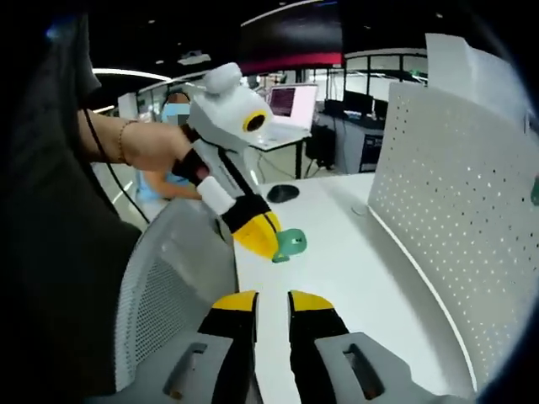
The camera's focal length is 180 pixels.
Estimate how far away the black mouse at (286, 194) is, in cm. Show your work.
Physical size ~ 9.6 cm
Opposite edges: (268, 194), (299, 194)
Size in the image = 299 - 268 = 31 px
Distance from the camera = focal length * physical size / size in the image = 180 * 9.6 / 31 = 55.7 cm
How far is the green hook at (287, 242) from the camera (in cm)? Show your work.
Physical size ~ 2.4 cm
Opposite edges: (285, 230), (290, 255)
Size in the image = sqrt((290 - 285)**2 + (255 - 230)**2) = 25 px
Distance from the camera = focal length * physical size / size in the image = 180 * 2.4 / 25 = 17.3 cm
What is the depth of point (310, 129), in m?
0.724
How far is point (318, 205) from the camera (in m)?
0.512
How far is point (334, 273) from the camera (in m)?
0.328
